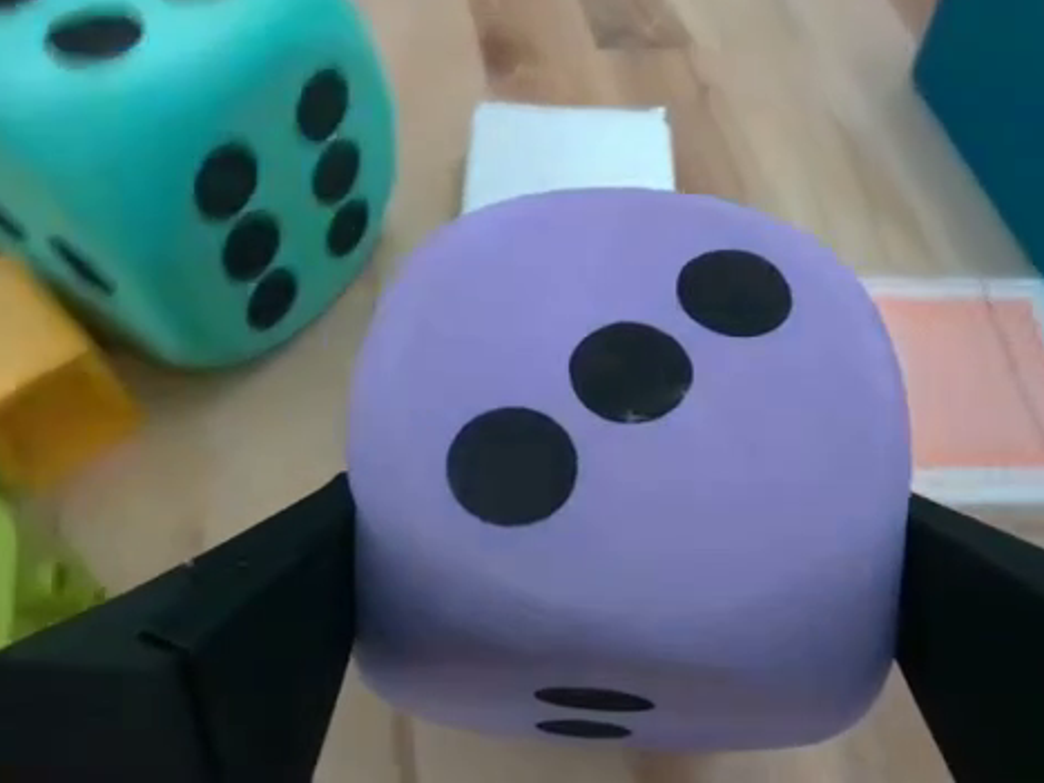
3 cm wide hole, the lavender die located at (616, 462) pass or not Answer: no
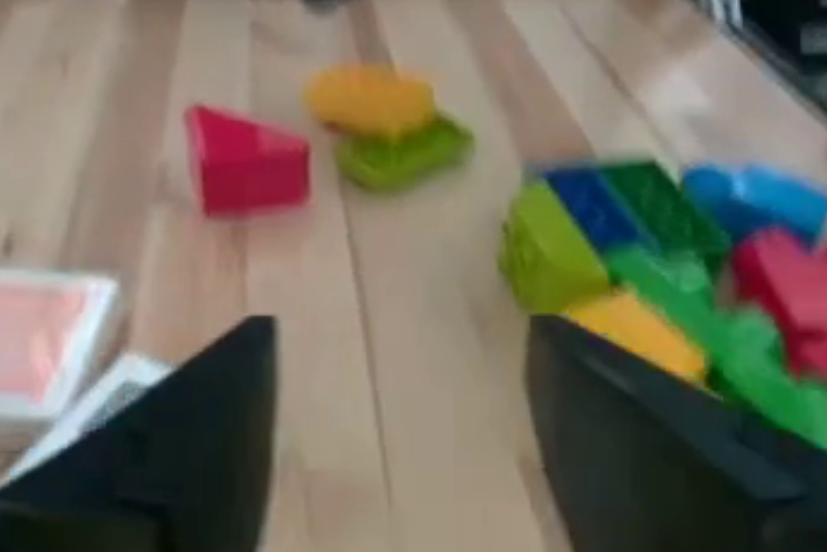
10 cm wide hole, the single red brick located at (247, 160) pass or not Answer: yes
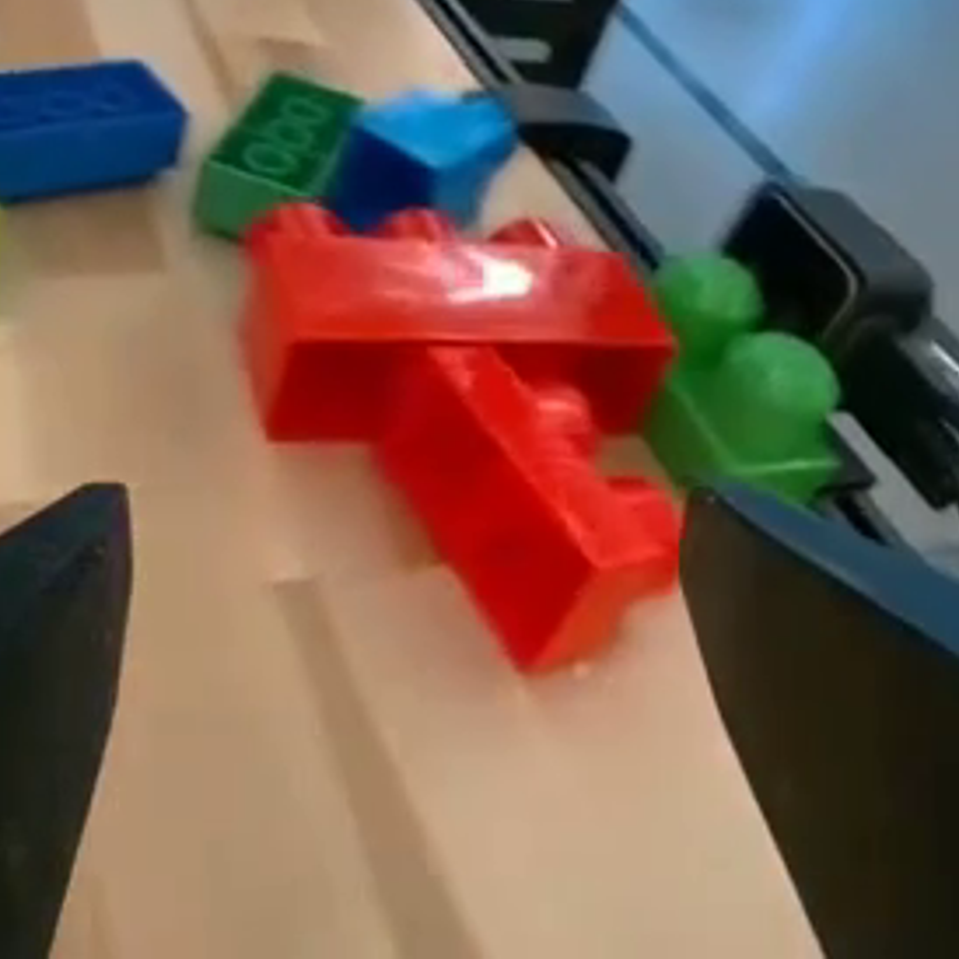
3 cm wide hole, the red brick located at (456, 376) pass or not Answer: no
